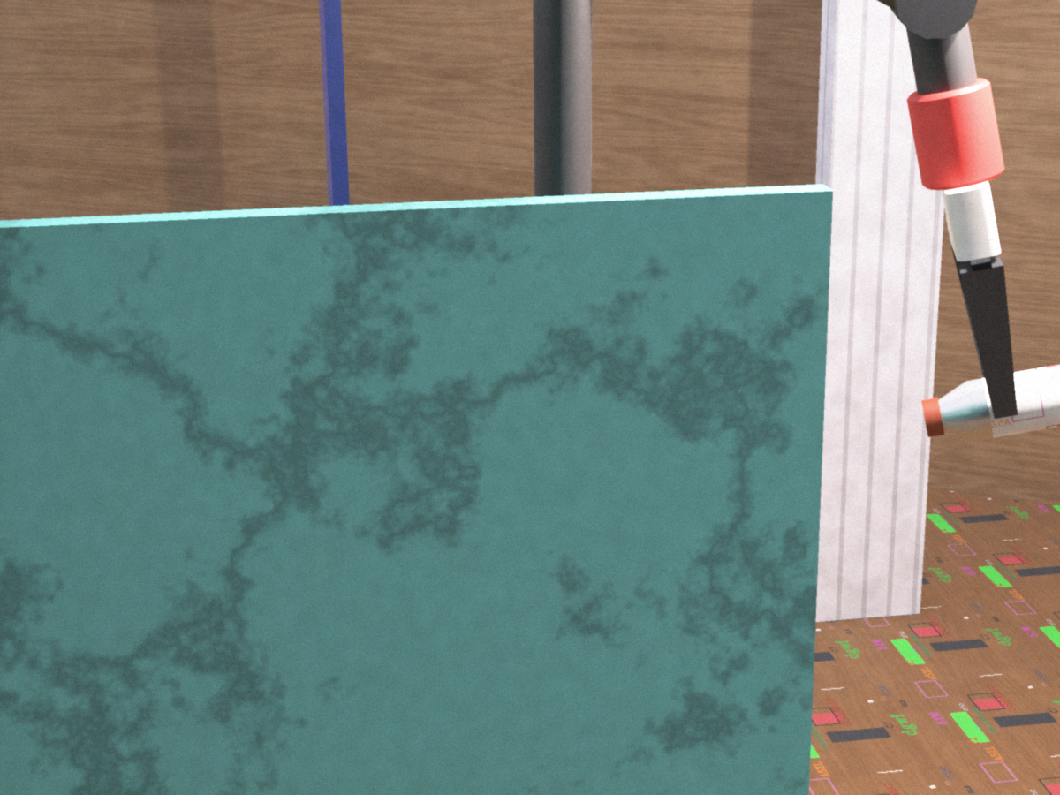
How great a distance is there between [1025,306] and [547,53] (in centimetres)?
299.5

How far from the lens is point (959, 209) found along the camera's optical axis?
1326 mm

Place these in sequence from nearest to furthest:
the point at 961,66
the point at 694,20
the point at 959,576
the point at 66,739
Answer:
the point at 66,739 < the point at 961,66 < the point at 959,576 < the point at 694,20

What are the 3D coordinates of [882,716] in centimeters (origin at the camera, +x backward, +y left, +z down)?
(-323.5, -63.6, 57.7)

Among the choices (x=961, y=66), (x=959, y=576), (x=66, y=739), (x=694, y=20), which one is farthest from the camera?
(x=694, y=20)

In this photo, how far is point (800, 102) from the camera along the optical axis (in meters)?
4.184

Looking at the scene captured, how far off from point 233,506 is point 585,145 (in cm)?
42.5

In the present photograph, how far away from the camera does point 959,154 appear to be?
132.7 centimetres

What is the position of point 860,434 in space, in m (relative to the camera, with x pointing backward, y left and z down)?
(-3.500, -0.647, 0.072)

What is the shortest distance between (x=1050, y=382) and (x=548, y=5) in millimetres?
480

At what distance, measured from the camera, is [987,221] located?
1326mm

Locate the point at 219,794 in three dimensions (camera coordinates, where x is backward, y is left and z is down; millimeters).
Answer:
(-1165, 202, 258)

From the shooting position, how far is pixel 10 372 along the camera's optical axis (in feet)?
3.478

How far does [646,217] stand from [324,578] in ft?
0.994

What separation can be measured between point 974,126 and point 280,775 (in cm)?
68.1

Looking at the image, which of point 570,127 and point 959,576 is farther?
point 959,576

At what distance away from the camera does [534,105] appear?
135.8 centimetres

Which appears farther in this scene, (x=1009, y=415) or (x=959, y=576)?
(x=959, y=576)

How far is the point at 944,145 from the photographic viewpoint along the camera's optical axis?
1328 millimetres

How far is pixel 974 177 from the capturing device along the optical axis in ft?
4.366

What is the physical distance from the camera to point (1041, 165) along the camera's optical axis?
400.5cm

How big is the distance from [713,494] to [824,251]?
0.171 metres

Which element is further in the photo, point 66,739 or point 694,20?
point 694,20
